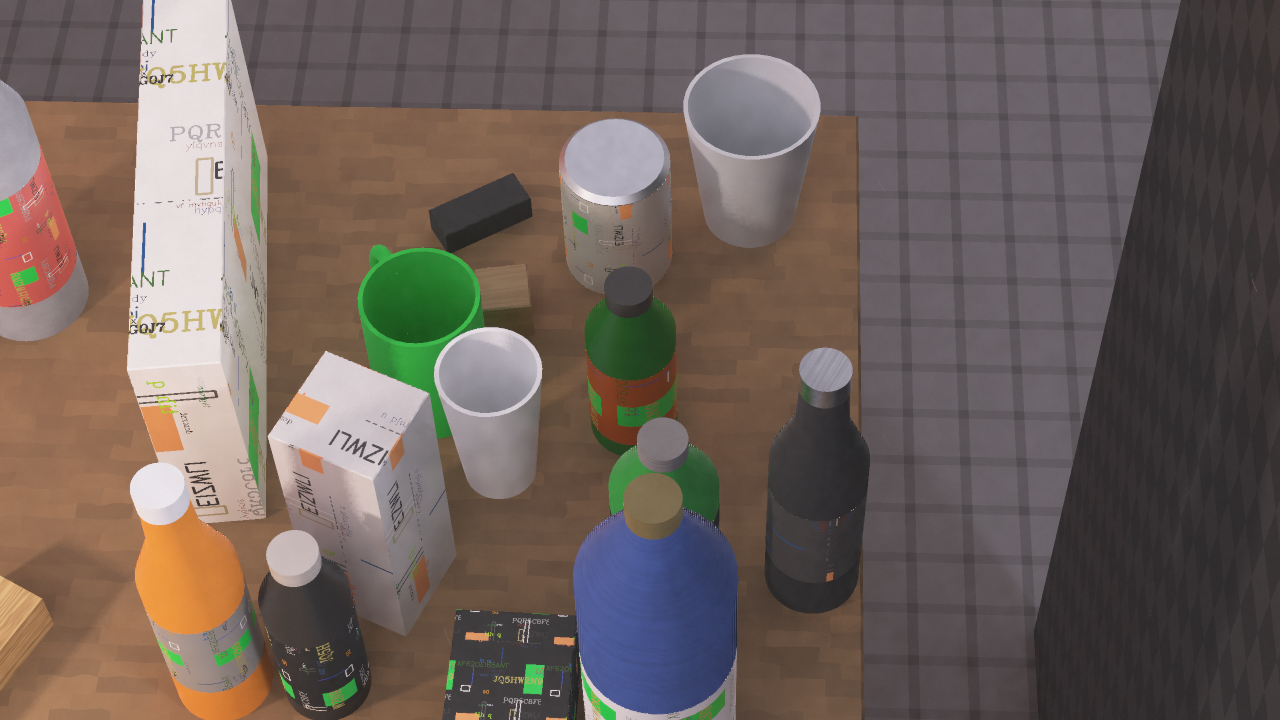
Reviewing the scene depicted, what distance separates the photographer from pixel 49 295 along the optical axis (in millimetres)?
1657

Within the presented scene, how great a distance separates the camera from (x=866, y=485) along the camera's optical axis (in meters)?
1.463

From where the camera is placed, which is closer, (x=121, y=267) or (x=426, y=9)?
(x=121, y=267)

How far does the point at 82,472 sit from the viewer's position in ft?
5.334

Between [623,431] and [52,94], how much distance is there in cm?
147.9

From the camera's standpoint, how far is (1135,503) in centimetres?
183.1

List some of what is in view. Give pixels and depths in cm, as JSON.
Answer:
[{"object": "bottle", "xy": [817, 491], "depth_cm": 143.6}, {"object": "box", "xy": [200, 258], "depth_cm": 149.7}]

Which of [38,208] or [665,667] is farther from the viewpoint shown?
[38,208]

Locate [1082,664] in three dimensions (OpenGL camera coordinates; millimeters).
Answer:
(377, -259, -2092)

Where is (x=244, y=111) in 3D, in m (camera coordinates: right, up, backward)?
(-0.267, 0.168, -1.661)

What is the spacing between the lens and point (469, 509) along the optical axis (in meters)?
1.603

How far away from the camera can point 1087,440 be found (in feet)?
6.866

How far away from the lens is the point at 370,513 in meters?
1.431

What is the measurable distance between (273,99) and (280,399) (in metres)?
1.256

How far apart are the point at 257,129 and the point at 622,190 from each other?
11.29 inches

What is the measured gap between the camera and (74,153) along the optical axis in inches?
70.07

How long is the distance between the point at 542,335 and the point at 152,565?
1.249 ft

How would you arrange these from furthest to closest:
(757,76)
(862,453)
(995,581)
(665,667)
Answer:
(995,581) > (757,76) > (862,453) > (665,667)
